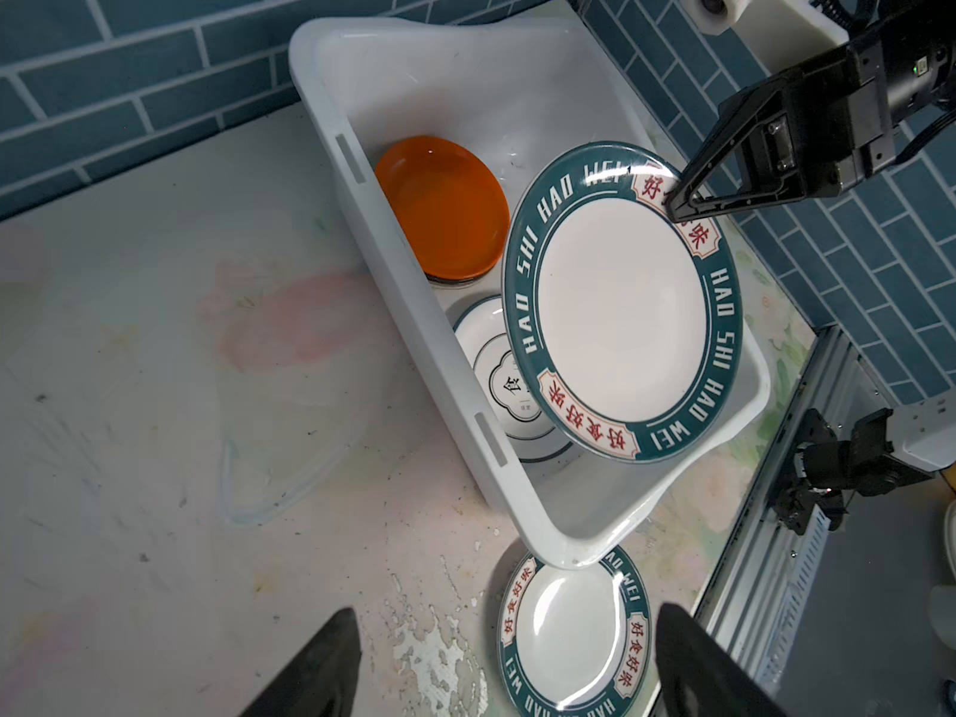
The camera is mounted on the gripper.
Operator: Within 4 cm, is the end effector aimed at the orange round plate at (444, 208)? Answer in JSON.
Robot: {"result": false}
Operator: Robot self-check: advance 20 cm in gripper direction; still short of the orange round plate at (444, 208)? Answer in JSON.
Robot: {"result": true}
